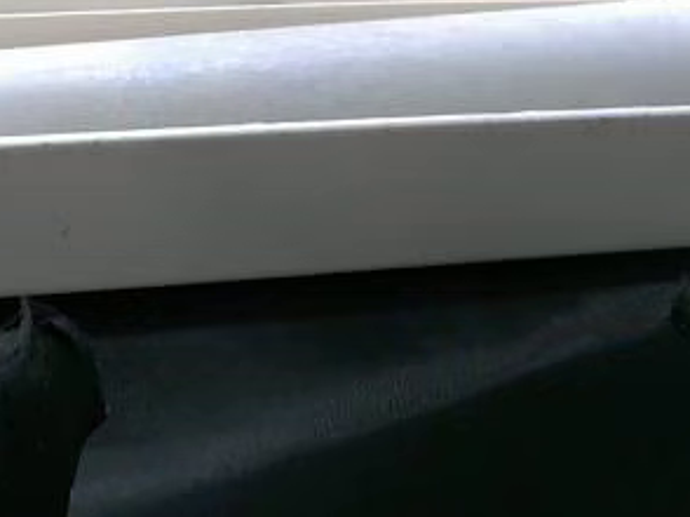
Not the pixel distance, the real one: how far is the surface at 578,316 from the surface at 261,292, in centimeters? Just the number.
5.5
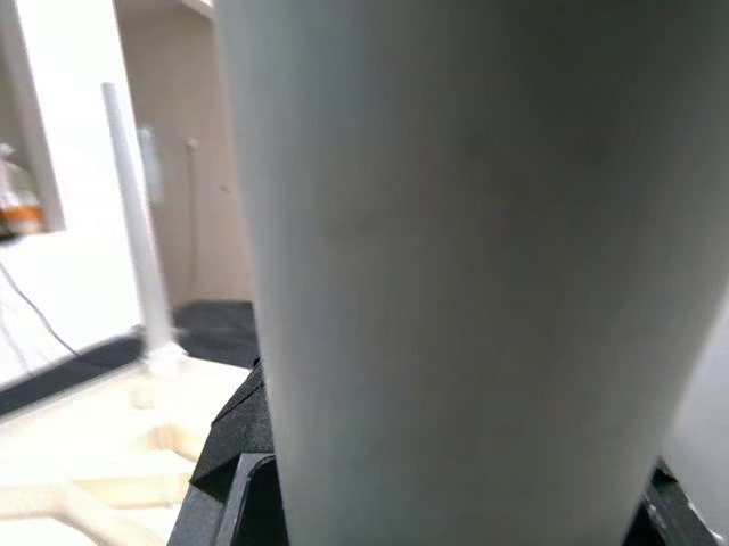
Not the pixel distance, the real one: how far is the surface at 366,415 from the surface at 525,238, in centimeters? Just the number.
2.7
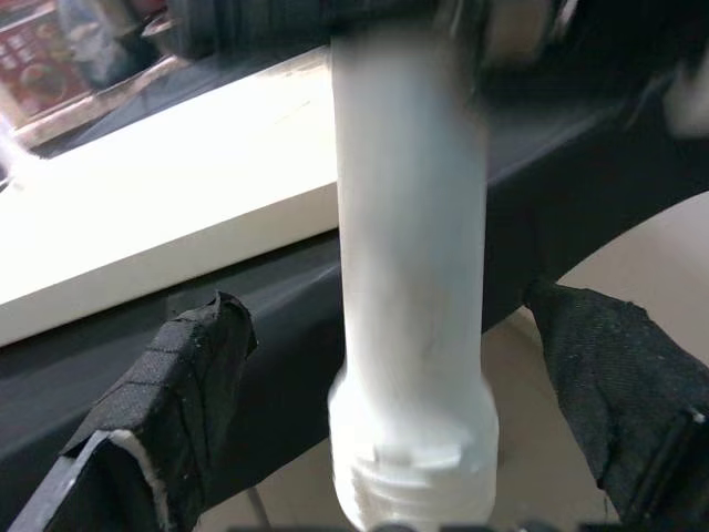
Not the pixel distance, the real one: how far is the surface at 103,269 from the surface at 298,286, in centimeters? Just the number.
13.8
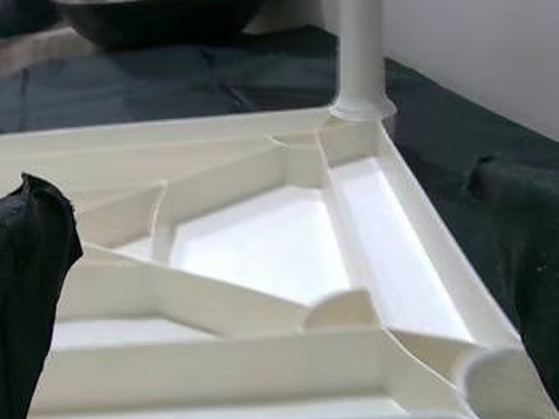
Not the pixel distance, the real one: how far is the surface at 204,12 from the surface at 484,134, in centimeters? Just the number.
48.7
